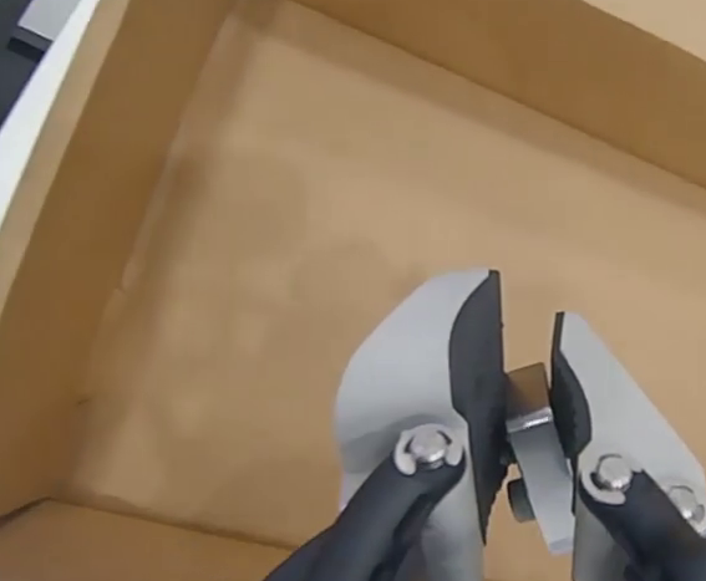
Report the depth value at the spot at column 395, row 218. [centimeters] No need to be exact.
approx. 25 cm

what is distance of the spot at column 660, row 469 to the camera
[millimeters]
approx. 84 mm

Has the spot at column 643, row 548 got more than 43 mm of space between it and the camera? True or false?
true

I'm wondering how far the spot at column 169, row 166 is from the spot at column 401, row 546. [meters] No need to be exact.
approx. 0.20 m

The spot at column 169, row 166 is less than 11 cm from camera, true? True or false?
false

